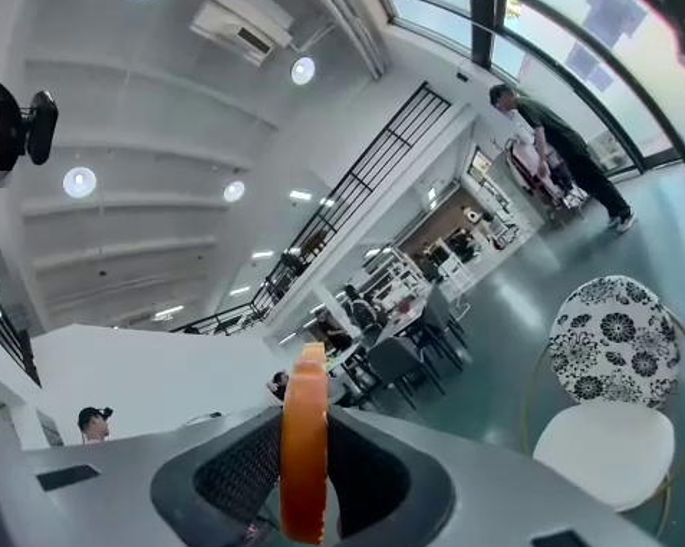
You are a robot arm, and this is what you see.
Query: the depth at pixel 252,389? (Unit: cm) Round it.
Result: About 325 centimetres.
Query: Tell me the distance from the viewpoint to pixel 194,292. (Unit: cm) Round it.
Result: I'd say 708 centimetres.
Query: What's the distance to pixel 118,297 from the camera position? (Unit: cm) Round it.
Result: Somewhere near 440 centimetres.
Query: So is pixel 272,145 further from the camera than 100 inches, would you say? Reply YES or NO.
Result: YES
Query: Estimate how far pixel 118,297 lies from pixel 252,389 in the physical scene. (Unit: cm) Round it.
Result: It's about 545 centimetres.
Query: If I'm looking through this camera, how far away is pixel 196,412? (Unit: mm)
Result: Pixel 196,412 sits about 2231 millimetres away.
